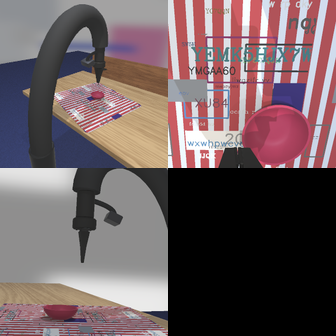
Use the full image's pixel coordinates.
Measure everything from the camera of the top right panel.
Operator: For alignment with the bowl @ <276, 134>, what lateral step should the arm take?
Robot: right: 2.6 inches
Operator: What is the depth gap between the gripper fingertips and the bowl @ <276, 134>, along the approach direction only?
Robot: roughly 5.3 inches
